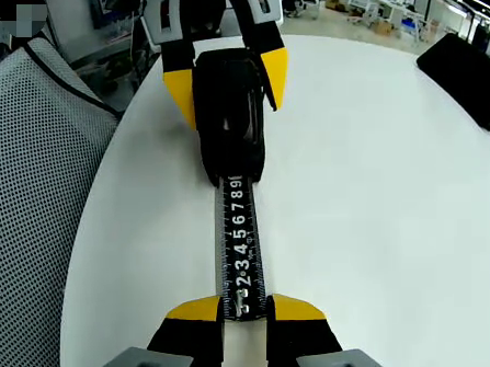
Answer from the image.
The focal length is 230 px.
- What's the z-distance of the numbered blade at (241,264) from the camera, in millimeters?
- 129 mm
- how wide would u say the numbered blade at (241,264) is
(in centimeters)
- 2.2 cm
